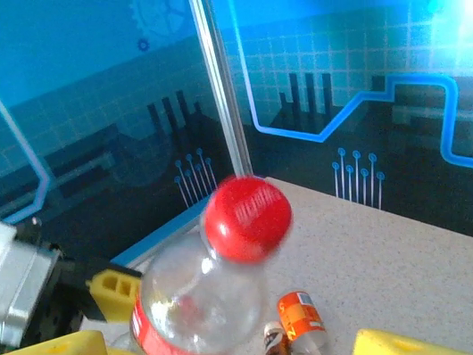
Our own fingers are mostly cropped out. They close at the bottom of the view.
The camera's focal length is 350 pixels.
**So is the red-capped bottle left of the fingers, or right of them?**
left

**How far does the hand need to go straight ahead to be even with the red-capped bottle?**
0.054 m

